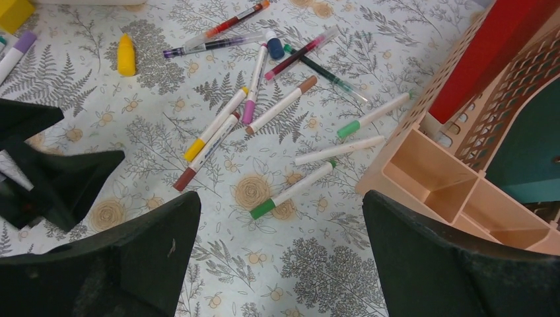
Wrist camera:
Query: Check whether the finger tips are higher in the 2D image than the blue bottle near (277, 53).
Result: No.
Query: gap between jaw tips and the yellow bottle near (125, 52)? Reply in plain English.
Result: The distance separating the yellow bottle near (125, 52) from the fingertips is 35.0 centimetres.
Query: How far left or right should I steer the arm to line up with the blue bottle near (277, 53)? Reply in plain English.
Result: The left-right offset of the blue bottle near (277, 53) with respect to the end effector is 0.7 centimetres to the left.
